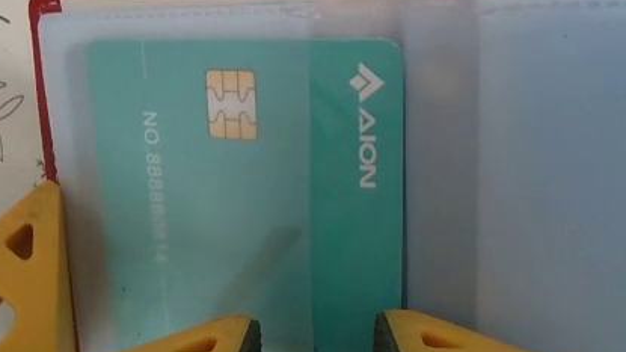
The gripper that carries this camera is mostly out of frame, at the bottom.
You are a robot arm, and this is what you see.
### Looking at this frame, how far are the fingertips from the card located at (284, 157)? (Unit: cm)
The distance separating the card located at (284, 157) from the fingertips is 3.0 cm.

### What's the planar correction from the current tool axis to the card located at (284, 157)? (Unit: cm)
The alignment correction needed for the card located at (284, 157) in the gripper's own frame is 0.5 cm left and 2.7 cm up.

